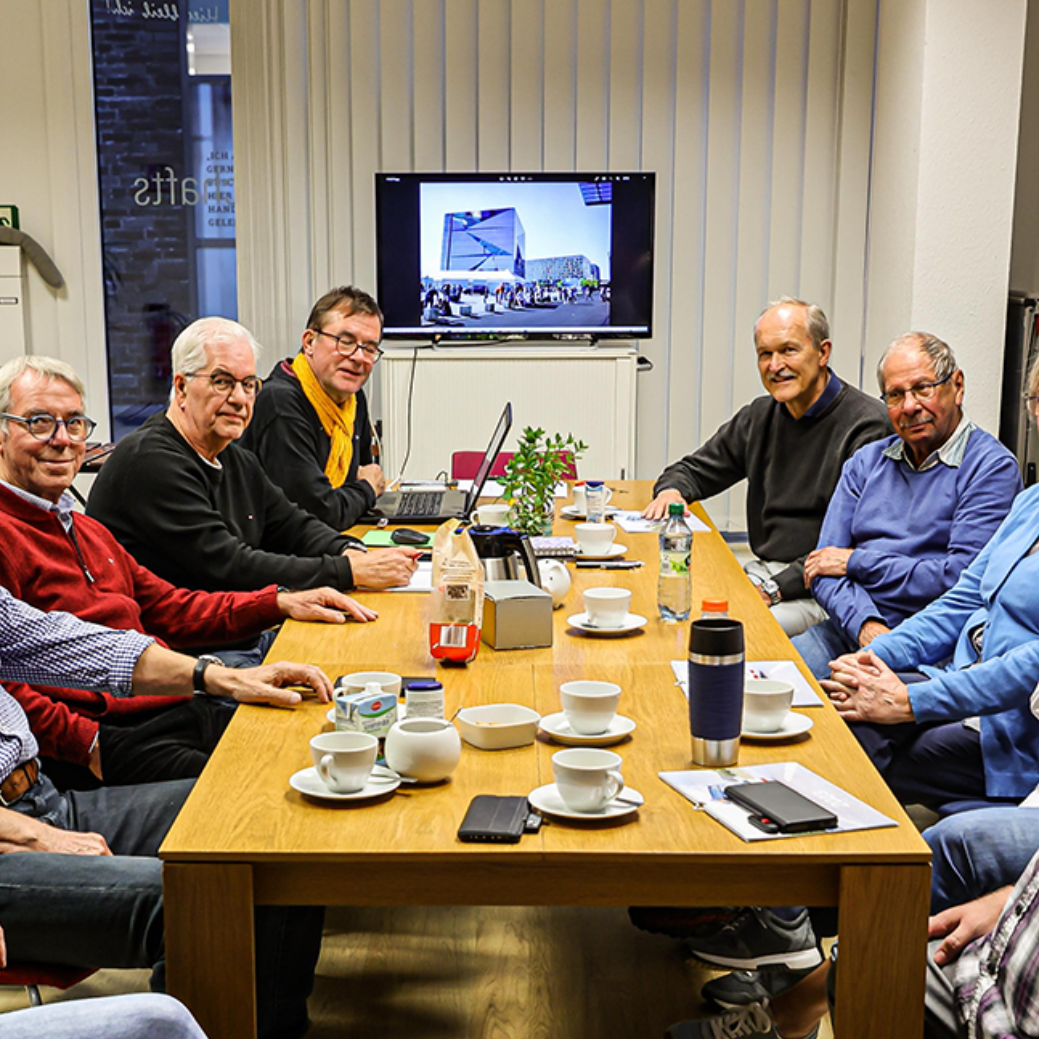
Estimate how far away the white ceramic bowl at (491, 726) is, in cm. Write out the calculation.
Opposite edges: (453, 722), (540, 715)
Physical size: about 12.1 cm
Size in pixels = sqrt((540 - 453)^2 + (722 - 715)^2) = 87 px
Focal length: about 1670 px
Depth = focal length * physical size / size in pixels = 1670 * 12.1 / 87 = 232.3 cm
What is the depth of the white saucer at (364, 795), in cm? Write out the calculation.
Opposite edges: (289, 780), (395, 792)
Physical size: about 13.6 cm
Size in pixels = sqrt((395 - 289)^2 + (792 - 780)^2) = 107 px
Depth = focal length * physical size / size in pixels = 1670 * 13.6 / 107 = 212.3 cm
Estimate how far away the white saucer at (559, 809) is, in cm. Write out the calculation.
Opposite edges: (527, 798), (643, 803)
Physical size: about 14.1 cm
Size in pixels = sqrt((643 - 527)^2 + (803 - 798)^2) = 116 px
Depth = focal length * physical size / size in pixels = 1670 * 14.1 / 116 = 203.0 cm
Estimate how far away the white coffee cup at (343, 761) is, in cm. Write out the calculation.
Opposite edges: (309, 747), (377, 747)
Physical size: about 8.5 cm
Size in pixels = 377 - 309 = 68 px
Depth = focal length * physical size / size in pixels = 1670 * 8.5 / 68 = 208.8 cm
